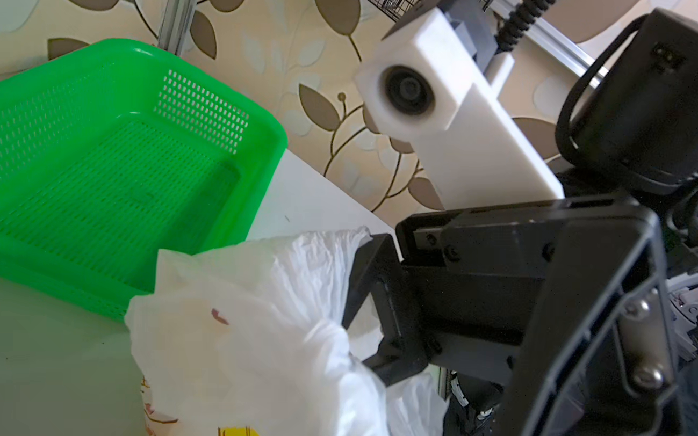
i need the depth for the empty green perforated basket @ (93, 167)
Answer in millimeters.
approx. 445 millimetres

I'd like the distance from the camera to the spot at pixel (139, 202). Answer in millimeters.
approx. 450 millimetres

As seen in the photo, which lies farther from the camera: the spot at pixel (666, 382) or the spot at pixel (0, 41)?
the spot at pixel (0, 41)

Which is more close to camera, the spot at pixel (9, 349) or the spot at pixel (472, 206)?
the spot at pixel (472, 206)

